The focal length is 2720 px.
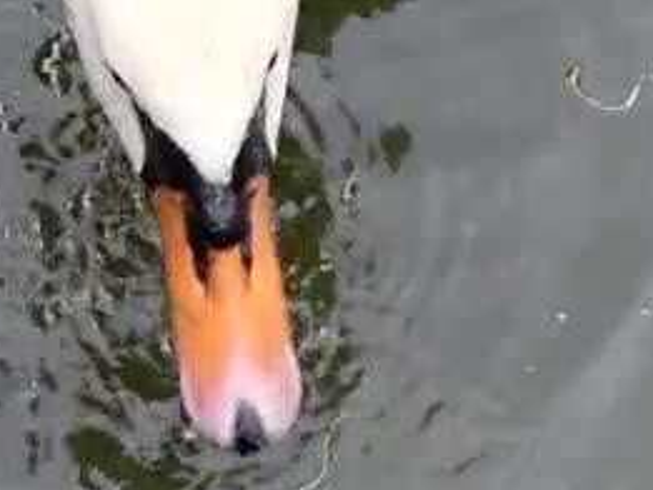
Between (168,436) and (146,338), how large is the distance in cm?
17

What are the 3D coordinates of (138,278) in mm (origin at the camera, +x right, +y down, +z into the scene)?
(-302, 55, 4374)

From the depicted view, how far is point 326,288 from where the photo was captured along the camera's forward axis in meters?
4.44

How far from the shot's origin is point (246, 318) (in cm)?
388

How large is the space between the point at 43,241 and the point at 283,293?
45cm

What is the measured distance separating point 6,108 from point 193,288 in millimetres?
800

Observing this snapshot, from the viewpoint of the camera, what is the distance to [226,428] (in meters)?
3.90

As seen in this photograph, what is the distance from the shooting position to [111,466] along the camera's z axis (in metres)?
4.29

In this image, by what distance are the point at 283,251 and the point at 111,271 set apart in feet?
0.95

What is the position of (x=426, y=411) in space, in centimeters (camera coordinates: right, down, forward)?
(16, 27, 441)

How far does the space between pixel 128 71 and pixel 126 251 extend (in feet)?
2.22

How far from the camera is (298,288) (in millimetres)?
4425

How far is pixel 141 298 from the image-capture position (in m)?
4.37

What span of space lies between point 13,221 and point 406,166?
666mm

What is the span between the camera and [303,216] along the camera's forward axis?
449 centimetres

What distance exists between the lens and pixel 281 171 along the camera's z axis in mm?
4518

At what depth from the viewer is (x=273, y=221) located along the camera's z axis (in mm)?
4311

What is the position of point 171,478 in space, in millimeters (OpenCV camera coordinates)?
(-244, 368, 4276)

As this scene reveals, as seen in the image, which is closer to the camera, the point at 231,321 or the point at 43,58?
the point at 231,321
